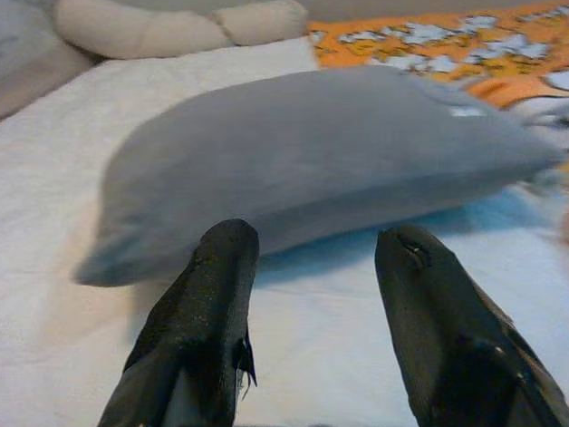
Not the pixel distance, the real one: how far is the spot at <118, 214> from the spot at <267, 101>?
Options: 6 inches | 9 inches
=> 6 inches
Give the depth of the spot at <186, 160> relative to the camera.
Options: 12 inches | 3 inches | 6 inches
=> 12 inches
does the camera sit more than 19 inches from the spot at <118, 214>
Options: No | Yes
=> No
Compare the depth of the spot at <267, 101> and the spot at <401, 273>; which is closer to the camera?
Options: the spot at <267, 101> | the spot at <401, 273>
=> the spot at <401, 273>
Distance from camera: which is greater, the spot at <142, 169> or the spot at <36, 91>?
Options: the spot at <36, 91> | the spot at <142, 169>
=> the spot at <36, 91>
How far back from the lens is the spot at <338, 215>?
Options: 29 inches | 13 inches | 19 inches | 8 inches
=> 13 inches
